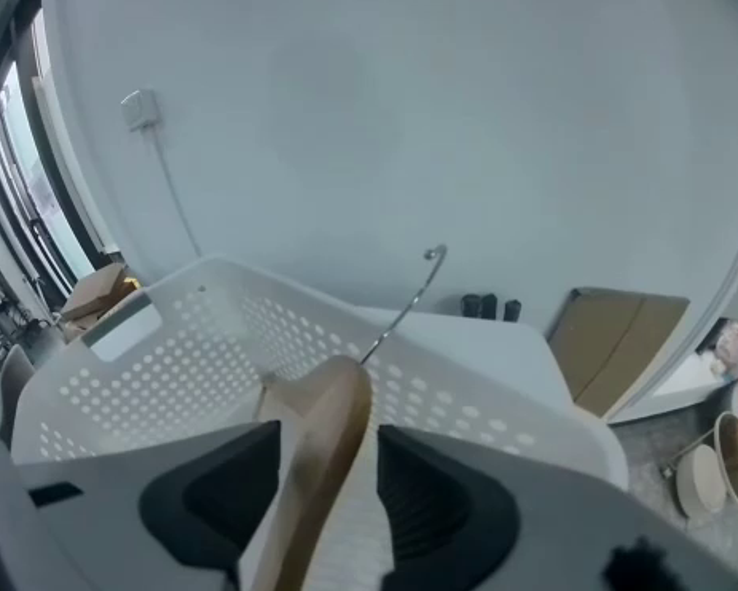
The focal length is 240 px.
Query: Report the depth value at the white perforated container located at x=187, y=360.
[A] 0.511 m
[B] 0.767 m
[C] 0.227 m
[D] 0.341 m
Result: [C]
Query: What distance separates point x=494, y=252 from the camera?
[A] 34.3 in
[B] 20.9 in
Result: [B]
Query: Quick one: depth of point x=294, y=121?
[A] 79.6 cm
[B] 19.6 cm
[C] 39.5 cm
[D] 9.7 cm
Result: [C]
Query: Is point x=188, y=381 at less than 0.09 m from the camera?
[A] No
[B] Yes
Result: [A]
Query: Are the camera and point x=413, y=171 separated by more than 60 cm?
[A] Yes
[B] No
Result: [B]
